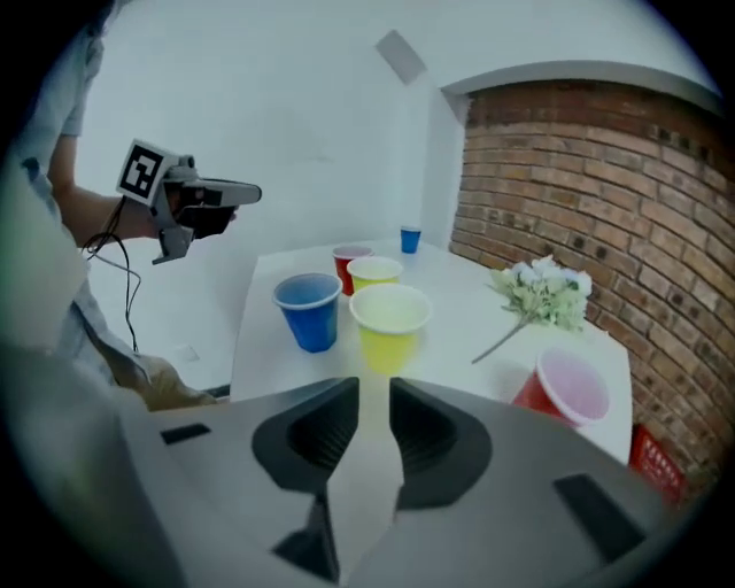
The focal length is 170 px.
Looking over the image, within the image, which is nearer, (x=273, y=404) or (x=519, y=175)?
(x=273, y=404)

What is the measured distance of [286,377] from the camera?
0.16 meters

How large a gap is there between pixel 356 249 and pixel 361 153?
1.771 feet

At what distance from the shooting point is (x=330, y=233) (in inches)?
26.42

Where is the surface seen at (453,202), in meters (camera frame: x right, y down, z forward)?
(0.353, -0.411, 0.702)

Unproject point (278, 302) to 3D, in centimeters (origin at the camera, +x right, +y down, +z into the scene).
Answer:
(-9.0, 0.9, 14.7)

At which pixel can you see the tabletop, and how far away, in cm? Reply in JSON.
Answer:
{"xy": [448, 281], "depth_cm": 37.3}

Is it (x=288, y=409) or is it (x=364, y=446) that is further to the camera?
(x=364, y=446)

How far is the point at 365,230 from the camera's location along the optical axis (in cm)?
73.7

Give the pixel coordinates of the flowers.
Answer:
(539, 293)

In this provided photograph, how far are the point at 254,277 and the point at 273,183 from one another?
0.37m

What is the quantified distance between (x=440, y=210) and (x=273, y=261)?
2.244 ft

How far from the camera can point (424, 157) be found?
1.820 feet

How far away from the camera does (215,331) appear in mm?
590

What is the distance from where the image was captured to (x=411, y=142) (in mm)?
578

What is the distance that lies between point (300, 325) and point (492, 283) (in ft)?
1.38

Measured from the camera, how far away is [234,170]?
40.9cm

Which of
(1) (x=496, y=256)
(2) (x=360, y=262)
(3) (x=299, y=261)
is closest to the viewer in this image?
(2) (x=360, y=262)

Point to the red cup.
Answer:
[566,389]

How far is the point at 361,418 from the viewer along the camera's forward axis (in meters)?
0.13
